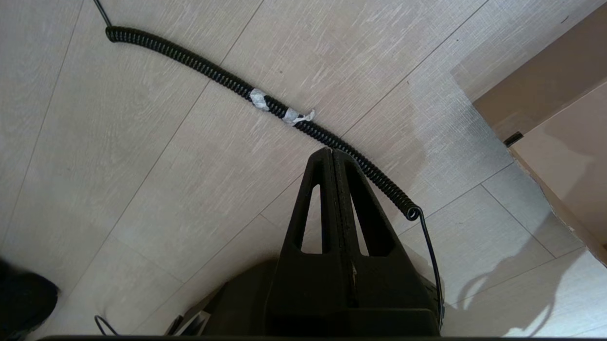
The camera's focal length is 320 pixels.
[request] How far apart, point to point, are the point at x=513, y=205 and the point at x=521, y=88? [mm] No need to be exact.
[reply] 200 mm
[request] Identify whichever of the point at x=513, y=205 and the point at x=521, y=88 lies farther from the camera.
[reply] the point at x=513, y=205
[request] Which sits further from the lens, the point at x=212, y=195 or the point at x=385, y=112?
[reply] the point at x=212, y=195
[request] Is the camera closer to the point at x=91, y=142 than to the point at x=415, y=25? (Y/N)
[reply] N
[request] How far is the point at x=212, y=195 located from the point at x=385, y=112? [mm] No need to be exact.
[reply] 346 mm
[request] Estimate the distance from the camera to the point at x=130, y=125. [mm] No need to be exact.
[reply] 556 mm
